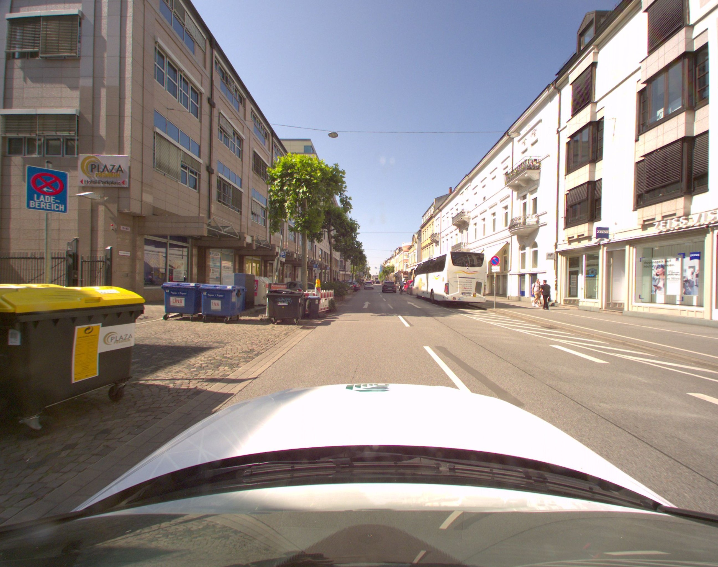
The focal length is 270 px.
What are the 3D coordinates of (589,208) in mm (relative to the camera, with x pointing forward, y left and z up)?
(15021, -12605, 4030)

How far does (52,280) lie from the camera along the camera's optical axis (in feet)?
40.3

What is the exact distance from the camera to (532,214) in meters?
20.8

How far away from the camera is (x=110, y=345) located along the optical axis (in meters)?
3.29

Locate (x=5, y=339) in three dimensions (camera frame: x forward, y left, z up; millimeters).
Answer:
(2582, 3444, -547)

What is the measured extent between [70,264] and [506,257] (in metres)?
30.0

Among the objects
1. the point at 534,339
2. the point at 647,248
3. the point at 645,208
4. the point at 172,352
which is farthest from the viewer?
the point at 647,248

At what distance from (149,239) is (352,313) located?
38.6ft

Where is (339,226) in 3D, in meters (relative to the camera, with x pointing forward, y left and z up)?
(20.82, 1.92, 4.22)

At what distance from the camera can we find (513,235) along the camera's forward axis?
23.2 metres

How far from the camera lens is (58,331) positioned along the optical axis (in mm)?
2780

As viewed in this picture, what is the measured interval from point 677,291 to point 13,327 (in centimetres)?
1861

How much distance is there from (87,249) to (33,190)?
11107 millimetres

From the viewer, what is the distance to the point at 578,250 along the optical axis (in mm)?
15811

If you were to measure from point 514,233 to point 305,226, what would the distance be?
17.9 m

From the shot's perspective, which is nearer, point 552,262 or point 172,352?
point 172,352

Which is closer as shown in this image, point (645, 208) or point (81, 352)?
point (81, 352)

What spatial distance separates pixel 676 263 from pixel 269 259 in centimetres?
2820

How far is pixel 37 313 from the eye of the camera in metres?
2.59

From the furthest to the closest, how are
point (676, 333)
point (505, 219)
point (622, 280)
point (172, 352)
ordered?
point (505, 219)
point (622, 280)
point (676, 333)
point (172, 352)

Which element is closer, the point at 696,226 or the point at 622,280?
the point at 696,226

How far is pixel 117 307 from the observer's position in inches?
131

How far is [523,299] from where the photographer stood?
21.5 m
